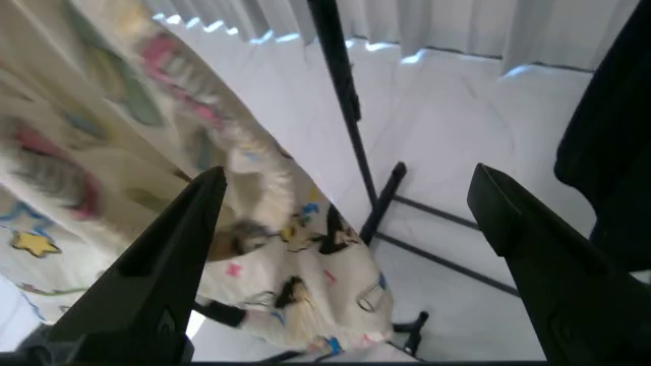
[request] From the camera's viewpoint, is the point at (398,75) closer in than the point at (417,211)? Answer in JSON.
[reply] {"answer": false}
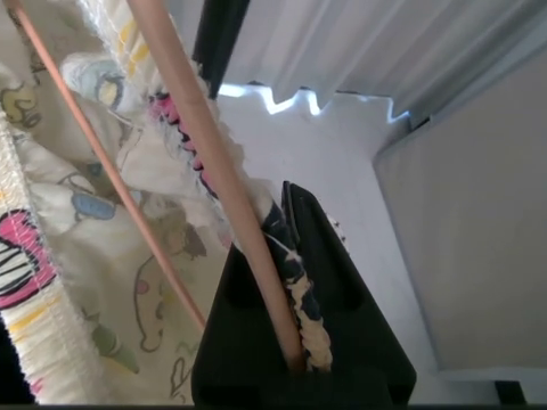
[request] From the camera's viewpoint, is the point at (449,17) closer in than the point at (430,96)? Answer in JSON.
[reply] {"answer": true}
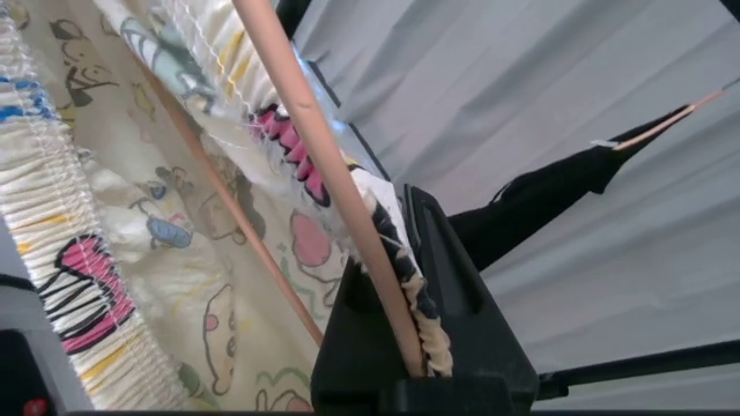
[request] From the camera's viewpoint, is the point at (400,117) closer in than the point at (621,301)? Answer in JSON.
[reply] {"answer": false}
